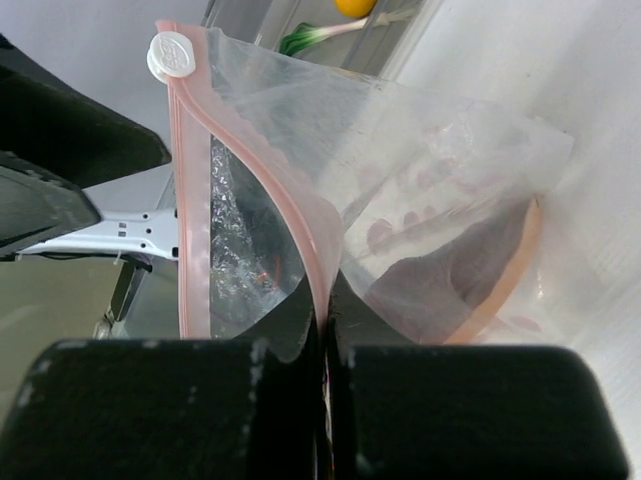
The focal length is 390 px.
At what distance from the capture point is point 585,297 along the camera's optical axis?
344mm

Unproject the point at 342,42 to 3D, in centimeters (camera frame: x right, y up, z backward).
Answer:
(3.2, 27.1, -55.5)

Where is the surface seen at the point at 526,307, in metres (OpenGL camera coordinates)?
(0.187, -0.068, -0.344)

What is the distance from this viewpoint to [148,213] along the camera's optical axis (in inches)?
18.32

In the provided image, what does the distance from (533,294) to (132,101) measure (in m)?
0.673

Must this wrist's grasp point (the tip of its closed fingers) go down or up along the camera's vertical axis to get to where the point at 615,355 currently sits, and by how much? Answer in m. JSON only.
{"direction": "down", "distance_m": 0.091}

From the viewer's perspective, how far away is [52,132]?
0.172 m

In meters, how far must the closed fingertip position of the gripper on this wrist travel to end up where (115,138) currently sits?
0.107

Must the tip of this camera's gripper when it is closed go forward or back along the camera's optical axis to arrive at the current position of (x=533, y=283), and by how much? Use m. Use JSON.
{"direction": "forward", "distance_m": 0.199}

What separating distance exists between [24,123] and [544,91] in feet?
1.396

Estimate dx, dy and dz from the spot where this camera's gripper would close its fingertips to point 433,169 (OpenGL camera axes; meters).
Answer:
(0.106, 0.075, -0.206)

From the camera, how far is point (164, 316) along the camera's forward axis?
77.2cm

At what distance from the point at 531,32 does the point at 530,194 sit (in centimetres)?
18.2

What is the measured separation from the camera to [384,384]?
3.2 centimetres

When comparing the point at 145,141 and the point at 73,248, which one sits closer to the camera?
the point at 145,141

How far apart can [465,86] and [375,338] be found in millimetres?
428

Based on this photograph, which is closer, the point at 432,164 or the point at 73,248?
the point at 432,164

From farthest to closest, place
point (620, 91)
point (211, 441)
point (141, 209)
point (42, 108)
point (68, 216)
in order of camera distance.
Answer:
point (141, 209)
point (620, 91)
point (42, 108)
point (68, 216)
point (211, 441)

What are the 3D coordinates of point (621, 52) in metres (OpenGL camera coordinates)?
(0.275, 0.162, -0.348)

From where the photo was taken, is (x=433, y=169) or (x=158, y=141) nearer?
(x=158, y=141)

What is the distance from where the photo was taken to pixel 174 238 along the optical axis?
463mm

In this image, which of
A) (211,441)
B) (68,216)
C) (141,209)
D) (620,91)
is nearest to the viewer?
(211,441)

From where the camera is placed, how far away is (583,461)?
2.7 centimetres

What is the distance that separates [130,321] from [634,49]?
94.1cm

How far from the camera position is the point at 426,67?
18.45 inches

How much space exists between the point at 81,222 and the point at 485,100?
0.413 metres

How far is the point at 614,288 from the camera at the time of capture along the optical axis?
33.3 centimetres
